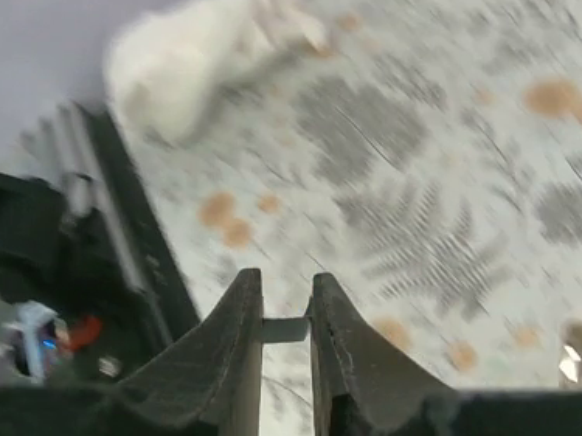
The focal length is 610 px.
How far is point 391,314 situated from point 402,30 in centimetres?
29.3

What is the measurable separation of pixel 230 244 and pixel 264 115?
14.5 centimetres

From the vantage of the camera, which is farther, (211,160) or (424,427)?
(211,160)

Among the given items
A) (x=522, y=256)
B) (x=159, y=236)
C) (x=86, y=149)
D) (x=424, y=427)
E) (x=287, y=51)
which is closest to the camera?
(x=424, y=427)

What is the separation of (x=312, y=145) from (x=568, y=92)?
219 mm

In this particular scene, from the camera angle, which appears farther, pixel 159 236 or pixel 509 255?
pixel 159 236

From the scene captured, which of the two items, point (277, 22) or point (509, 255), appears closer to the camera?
point (509, 255)

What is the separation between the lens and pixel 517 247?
429 millimetres

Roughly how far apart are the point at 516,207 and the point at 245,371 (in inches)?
15.49

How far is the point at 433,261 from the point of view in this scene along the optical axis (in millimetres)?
451

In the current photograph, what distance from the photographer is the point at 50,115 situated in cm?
77.6

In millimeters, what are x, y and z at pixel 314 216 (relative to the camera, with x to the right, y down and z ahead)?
(20, -1, 519)

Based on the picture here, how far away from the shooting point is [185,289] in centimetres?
54.1

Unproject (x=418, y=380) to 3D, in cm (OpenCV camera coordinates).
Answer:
(1.7, 2.2, 8.1)

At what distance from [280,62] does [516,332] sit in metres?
0.375

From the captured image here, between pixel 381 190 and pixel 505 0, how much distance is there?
0.219 metres

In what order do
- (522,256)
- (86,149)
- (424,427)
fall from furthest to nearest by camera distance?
(86,149) > (522,256) > (424,427)

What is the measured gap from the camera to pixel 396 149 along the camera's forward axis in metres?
0.517

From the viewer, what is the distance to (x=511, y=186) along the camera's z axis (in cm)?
45.4

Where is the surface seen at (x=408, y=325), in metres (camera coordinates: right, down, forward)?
(0.084, 0.076, 0.434)

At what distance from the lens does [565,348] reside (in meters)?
0.379

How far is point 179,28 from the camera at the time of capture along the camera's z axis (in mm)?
618

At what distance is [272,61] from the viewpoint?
615 mm
